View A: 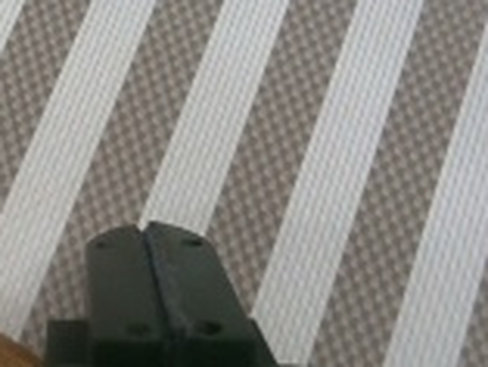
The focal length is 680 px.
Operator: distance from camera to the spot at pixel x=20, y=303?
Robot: 106 millimetres.
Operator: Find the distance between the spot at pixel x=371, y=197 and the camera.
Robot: 123 millimetres.
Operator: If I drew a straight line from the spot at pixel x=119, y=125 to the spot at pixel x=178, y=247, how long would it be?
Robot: 35 millimetres.
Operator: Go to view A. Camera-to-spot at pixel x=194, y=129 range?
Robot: 120 millimetres.
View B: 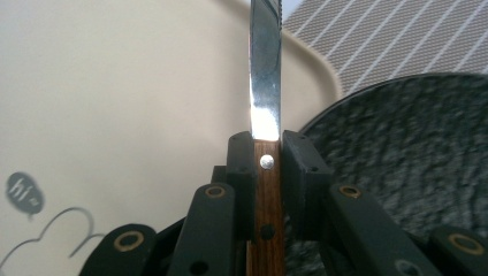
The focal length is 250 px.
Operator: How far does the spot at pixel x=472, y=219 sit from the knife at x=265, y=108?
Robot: 119 millimetres.
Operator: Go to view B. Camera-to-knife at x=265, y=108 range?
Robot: 94 millimetres.
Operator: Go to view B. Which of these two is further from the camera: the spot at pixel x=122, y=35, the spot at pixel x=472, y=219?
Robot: The spot at pixel x=122, y=35.
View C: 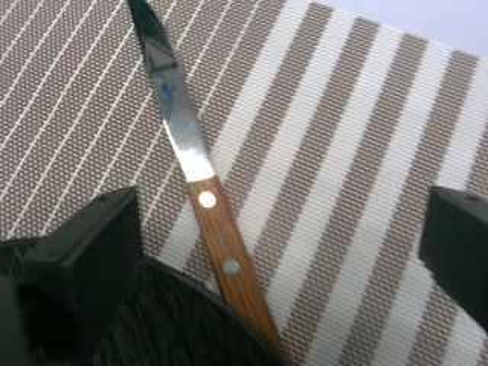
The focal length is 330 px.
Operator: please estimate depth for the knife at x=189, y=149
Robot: 140 millimetres.
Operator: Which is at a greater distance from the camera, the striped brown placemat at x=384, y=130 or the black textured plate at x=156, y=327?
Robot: The striped brown placemat.
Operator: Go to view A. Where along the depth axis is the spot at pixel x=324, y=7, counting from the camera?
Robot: 132 millimetres.
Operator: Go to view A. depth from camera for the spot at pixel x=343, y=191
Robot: 122 millimetres.
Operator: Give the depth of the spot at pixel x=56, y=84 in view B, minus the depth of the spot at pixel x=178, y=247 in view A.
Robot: 81 millimetres.
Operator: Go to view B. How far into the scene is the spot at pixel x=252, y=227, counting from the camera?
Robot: 74 millimetres.
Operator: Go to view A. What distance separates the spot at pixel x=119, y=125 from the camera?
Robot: 118 millimetres.
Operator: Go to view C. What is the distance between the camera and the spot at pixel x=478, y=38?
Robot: 146 millimetres.
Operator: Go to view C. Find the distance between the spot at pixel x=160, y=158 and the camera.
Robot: 143 millimetres.
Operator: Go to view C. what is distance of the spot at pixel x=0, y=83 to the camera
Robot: 158 millimetres.
